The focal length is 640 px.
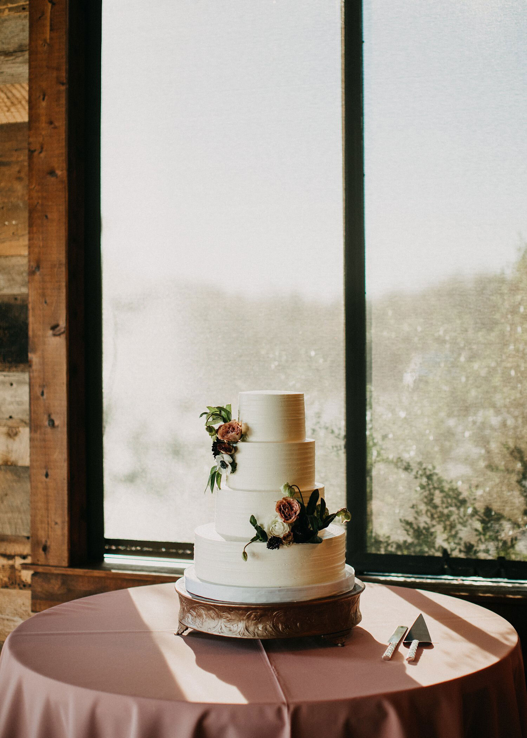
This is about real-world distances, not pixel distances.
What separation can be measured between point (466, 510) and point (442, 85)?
4.92ft

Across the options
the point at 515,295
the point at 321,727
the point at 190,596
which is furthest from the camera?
the point at 515,295

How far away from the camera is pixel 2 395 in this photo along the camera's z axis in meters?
2.53

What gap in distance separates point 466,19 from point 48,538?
2.42m

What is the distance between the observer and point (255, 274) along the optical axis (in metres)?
2.43

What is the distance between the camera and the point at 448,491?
2.23 m

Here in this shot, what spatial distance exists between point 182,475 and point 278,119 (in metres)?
1.41

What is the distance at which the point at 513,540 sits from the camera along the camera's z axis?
2172mm

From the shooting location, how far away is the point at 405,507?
2.27 metres

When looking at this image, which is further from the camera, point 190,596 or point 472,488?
point 472,488

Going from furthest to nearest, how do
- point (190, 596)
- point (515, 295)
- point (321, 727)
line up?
point (515, 295) > point (190, 596) > point (321, 727)

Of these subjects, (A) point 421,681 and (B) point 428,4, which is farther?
(B) point 428,4

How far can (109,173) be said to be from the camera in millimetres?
2564

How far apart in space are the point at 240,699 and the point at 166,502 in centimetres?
144

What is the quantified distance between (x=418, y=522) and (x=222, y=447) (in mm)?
1079

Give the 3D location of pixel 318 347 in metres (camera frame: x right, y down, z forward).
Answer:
(0.20, -0.08, 2.37)

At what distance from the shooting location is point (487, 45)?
7.36 feet

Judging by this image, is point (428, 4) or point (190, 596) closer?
point (190, 596)

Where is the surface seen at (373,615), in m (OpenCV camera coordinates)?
(0.27, 0.61, 1.58)

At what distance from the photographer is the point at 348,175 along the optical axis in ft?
7.65

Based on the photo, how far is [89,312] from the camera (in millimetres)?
2557

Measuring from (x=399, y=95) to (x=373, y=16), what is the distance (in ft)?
1.04

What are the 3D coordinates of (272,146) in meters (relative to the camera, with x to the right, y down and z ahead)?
(0.04, -0.84, 2.43)
